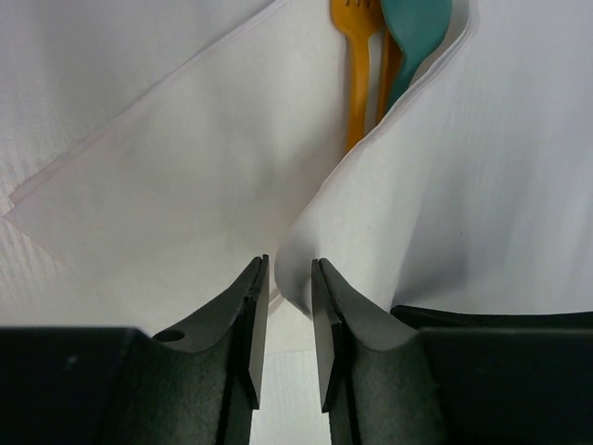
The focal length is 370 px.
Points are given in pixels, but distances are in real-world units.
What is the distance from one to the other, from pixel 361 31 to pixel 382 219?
0.275 ft

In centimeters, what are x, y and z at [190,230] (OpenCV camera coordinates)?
(-4.8, 0.3, 16.2)

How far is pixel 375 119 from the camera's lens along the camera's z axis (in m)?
0.171

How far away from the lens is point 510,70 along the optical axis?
18.6 centimetres

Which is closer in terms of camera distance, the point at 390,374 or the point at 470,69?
the point at 390,374

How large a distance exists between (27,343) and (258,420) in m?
0.215

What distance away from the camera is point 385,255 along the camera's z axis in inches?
7.50

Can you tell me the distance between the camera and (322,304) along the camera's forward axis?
11.3 centimetres

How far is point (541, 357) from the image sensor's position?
0.033m

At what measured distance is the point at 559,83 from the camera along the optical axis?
0.655 feet

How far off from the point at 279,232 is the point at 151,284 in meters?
0.063

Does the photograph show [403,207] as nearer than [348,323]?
No

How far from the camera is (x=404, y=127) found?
16.1cm

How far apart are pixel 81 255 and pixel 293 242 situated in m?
0.089

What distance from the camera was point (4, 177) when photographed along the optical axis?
0.433 ft

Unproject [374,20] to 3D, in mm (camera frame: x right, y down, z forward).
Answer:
(33, -86, 153)

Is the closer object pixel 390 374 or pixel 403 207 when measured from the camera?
pixel 390 374

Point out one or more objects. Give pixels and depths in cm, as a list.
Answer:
- orange fork [356, 83]: 16.0 cm
- napkin [185, 185]: 15.4 cm
- teal spoon [415, 33]: 15.1 cm
